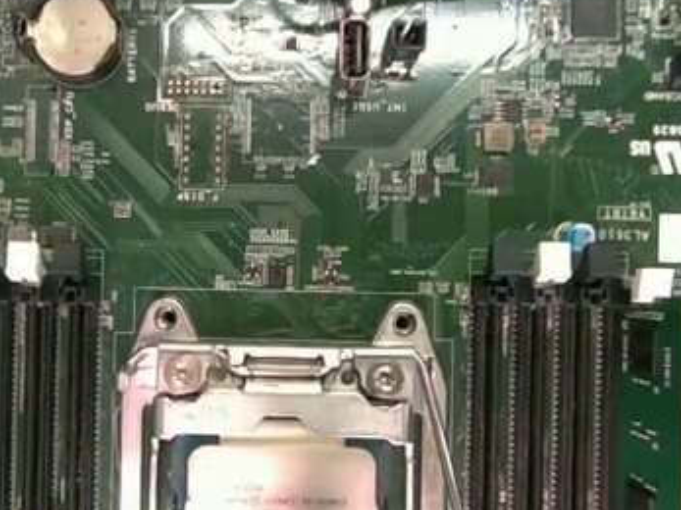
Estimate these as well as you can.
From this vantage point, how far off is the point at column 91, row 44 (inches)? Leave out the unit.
7.0
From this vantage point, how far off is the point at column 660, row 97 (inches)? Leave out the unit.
7.6
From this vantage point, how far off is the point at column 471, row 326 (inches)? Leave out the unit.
7.3
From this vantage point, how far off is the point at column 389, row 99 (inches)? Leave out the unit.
7.4
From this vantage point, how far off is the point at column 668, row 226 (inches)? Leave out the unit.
7.6
